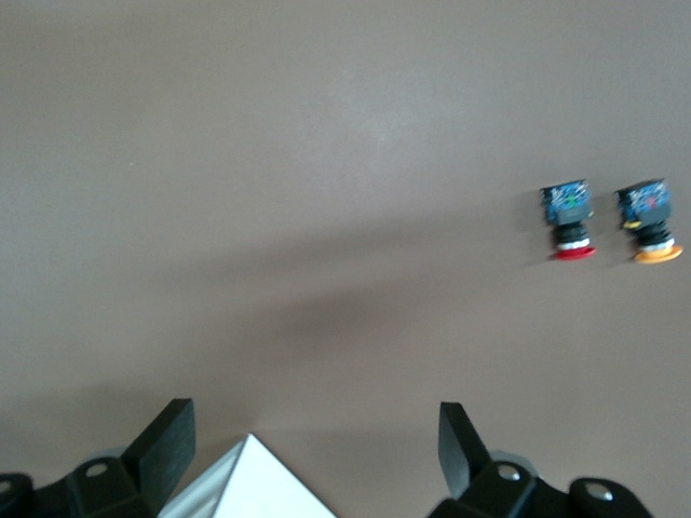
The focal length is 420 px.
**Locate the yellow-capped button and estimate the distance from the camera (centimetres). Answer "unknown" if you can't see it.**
650,227, 42 cm

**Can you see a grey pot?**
no

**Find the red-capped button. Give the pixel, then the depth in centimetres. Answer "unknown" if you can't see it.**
568,222, 42 cm

